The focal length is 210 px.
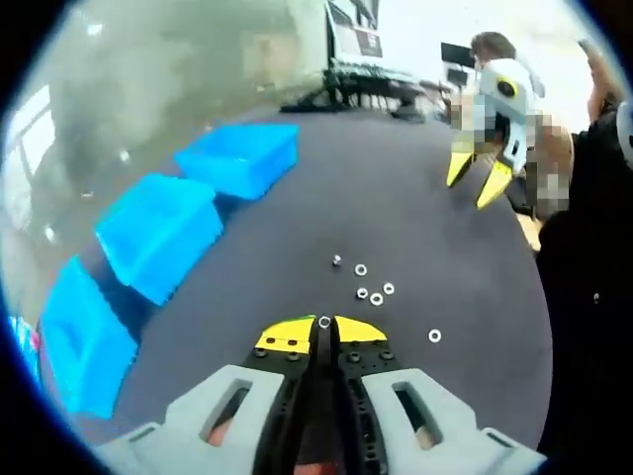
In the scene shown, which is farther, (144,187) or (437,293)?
(144,187)

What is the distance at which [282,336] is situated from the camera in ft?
0.27

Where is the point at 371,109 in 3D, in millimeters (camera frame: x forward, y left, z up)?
(579, -153, 384)

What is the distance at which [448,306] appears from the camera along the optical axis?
136mm

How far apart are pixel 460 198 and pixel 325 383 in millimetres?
262

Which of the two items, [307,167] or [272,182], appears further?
[307,167]

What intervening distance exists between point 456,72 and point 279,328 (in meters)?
3.55

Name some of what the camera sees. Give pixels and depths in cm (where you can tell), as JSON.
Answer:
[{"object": "dark table", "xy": [396, 198], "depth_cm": 23.5}, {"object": "small silver ring", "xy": [323, 322]}]

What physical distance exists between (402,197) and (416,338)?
0.16 metres

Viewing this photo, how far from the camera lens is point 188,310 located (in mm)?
139

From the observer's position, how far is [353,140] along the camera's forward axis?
0.37m

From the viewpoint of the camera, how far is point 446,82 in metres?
2.12

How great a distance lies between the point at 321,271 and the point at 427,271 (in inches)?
3.57

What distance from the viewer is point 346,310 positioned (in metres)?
0.14

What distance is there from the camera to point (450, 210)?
218 mm

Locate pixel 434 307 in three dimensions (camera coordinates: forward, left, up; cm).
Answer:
(13.7, -8.6, -5.9)

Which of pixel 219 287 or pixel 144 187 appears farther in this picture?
pixel 144 187

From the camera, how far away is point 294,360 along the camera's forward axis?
6.7cm
